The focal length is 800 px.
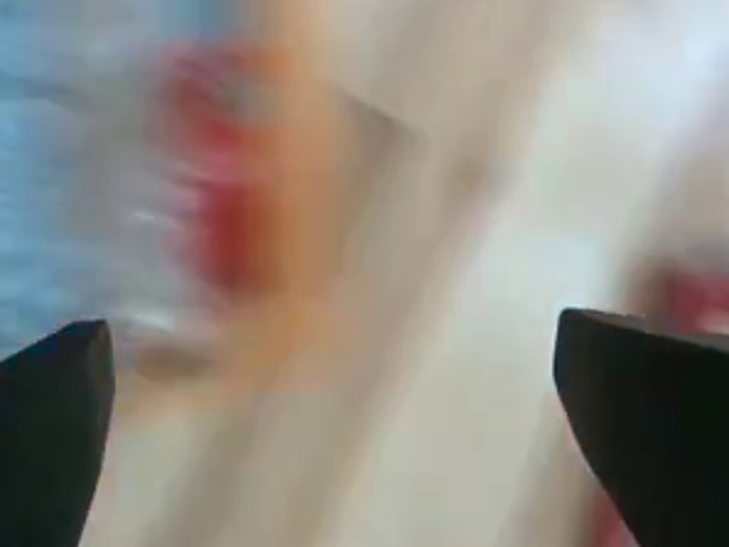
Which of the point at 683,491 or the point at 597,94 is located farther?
the point at 597,94

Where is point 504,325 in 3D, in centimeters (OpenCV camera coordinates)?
(6.0, 2.2, 36.3)

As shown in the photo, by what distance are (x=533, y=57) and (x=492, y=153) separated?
0.154 feet

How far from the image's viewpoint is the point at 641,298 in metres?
0.396

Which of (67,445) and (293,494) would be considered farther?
(293,494)

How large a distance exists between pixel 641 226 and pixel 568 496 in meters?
0.130

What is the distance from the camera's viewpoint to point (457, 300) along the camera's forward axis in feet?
1.150

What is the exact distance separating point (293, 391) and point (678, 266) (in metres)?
0.203

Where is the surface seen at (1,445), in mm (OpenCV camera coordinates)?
(-35, 17, 75)

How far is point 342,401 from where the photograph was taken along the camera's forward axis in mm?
331

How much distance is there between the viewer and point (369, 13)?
31.5cm

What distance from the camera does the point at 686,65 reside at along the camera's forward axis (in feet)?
1.286

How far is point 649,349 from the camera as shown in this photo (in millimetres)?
89

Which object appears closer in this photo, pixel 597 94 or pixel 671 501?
pixel 671 501

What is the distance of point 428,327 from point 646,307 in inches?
4.65

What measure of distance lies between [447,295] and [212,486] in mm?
125

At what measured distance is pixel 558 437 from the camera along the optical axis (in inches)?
15.12

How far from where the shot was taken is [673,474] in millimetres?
87

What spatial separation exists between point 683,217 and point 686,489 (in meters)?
0.342

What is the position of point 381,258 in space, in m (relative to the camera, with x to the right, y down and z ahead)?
(0.006, -0.007, 0.331)

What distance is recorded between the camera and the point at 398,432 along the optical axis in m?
0.345
